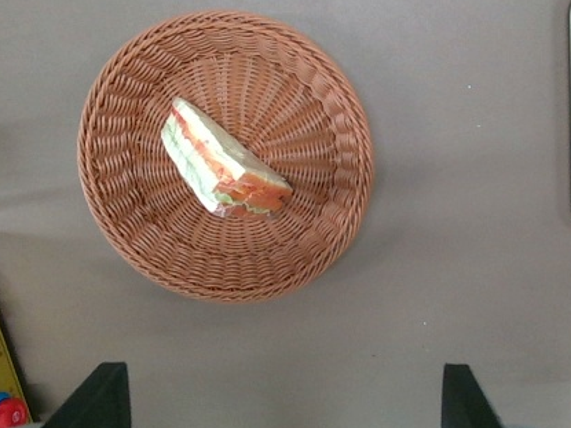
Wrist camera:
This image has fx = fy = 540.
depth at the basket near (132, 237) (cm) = 56
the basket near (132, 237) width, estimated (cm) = 29
